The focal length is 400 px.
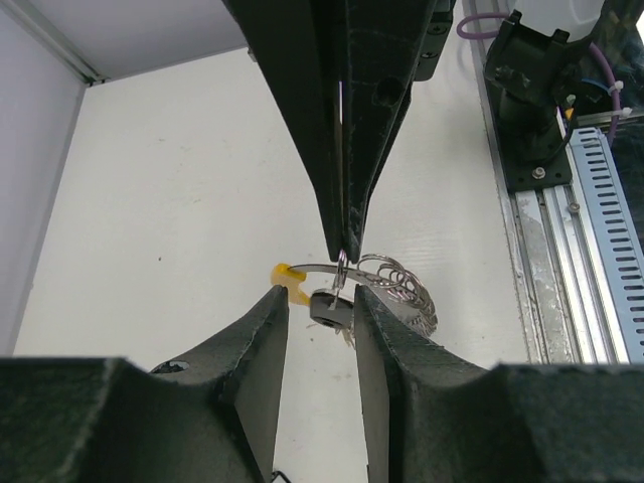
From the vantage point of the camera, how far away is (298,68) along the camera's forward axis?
0.109m

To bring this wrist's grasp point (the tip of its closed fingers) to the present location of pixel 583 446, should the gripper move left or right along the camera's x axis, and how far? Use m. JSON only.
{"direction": "right", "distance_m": 0.020}

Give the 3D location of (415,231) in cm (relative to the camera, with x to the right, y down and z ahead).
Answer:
(11.3, -1.6, 48.0)

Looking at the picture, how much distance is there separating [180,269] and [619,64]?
63.1cm

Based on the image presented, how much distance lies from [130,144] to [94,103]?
15.8 centimetres

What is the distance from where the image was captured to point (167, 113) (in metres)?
0.675

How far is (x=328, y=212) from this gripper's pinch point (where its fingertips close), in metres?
0.031

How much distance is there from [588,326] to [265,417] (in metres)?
0.421

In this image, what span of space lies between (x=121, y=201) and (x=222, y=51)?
34.1 centimetres

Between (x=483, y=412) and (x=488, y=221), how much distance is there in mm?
462

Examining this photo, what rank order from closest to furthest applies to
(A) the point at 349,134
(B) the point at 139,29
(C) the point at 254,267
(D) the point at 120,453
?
(D) the point at 120,453 → (A) the point at 349,134 → (C) the point at 254,267 → (B) the point at 139,29

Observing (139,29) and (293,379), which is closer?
(293,379)

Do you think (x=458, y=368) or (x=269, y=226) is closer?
(x=458, y=368)

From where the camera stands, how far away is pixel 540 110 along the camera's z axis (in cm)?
42.7

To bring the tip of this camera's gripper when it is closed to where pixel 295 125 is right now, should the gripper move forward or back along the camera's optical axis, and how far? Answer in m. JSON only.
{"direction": "back", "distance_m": 0.024}

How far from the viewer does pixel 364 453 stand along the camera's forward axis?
41.1 centimetres

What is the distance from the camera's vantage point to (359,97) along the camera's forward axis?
0.114 meters

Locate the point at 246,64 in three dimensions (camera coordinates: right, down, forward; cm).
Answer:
(-12.9, -30.6, 66.5)

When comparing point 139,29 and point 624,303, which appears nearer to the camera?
point 624,303

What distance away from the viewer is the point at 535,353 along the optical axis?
40.1 centimetres

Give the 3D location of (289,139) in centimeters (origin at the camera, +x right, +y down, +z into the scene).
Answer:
(-4.9, -15.7, 58.3)

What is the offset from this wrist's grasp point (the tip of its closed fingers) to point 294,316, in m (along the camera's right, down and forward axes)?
(-0.035, 0.069, 0.336)

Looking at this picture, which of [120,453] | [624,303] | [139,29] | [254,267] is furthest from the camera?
[139,29]

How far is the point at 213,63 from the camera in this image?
2.259 feet

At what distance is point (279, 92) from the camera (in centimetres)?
11.6

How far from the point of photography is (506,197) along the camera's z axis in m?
0.466

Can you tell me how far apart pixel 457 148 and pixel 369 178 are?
1.350 feet
